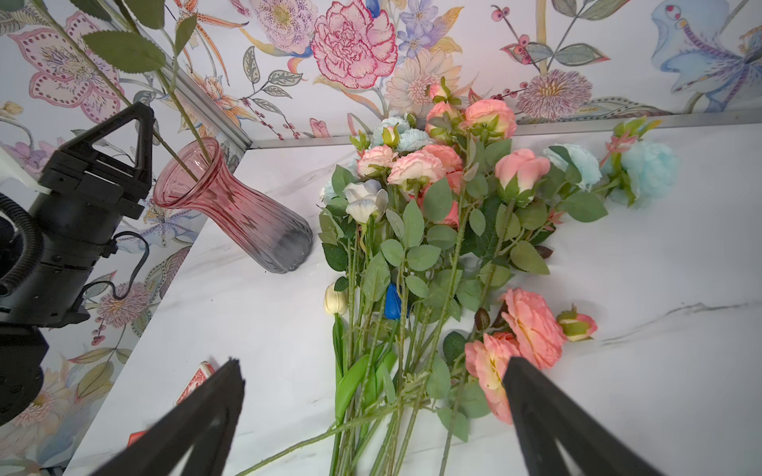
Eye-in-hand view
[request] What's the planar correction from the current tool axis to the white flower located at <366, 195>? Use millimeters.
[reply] Aligning the claw with the white flower located at <366, 195> in the gripper's frame takes 11 millimeters to the left and 34 millimeters down.
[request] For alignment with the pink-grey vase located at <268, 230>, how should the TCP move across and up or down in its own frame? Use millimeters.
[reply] To line the gripper up with the pink-grey vase located at <268, 230> in its own frame, it should move 156 millimeters to the left and 90 millimeters down.
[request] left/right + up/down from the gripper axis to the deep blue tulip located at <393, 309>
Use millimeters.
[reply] Go 24 millimeters to the right and 144 millimeters down.
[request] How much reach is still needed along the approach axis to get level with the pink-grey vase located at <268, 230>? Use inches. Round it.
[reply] About 11 inches, forward only.
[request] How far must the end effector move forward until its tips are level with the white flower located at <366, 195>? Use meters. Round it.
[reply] 0.27 meters in the pointing direction.
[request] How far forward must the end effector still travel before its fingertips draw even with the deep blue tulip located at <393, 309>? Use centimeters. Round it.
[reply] I'd say 19 centimeters.
